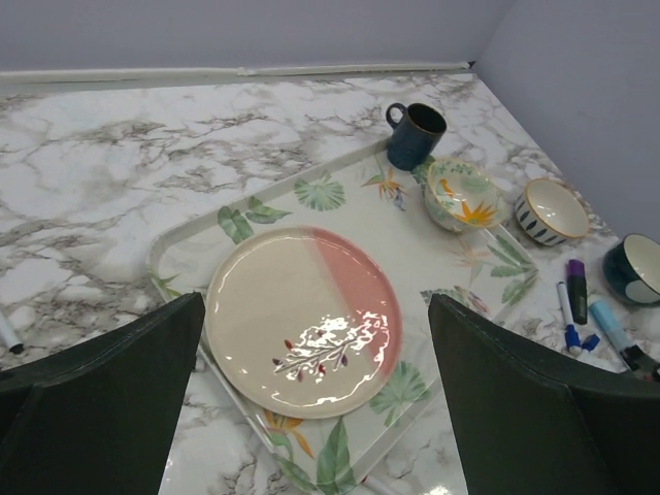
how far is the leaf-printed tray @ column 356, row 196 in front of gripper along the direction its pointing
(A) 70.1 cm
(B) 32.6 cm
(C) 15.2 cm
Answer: B
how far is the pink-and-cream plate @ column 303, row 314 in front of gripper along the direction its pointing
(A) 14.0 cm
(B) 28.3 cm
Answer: A
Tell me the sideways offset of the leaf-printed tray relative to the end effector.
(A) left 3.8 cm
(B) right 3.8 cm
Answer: B
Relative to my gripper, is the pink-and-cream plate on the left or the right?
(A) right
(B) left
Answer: B
